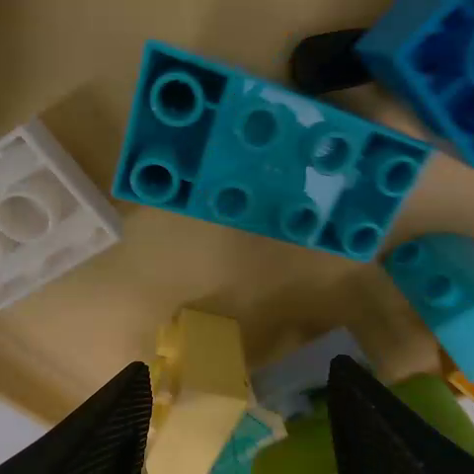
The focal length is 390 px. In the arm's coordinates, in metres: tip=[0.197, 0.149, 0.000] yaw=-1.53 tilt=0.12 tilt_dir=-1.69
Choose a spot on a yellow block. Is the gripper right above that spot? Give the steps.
Yellow block: pixel (200, 396)
Spot straight below the gripper: (231, 294)
Gap right in the image ≈ -0.010 m
Gap up in the image ≈ -0.012 m
Image right, in the arm's axes = (cos(yaw), sin(yaw)) = (cos(-1.53), sin(-1.53)) = (0.041, -0.999)
Image up, in the arm's axes = (-sin(yaw), cos(yaw)) = (0.999, 0.041)
Move = gap right · image right + gap up · image up = -0.010 · (0.041, -0.999) + (-0.012) · (0.999, 0.041) = (-0.012, 0.009) m
Goal = tip + move = (0.197, 0.149) + (-0.012, 0.009) = (0.185, 0.158) m
Distance to move = √((-0.012)² + 0.009²) = 0.015 m
Lined up (within 0.02 m)? 0.015 < 0.02, so yes
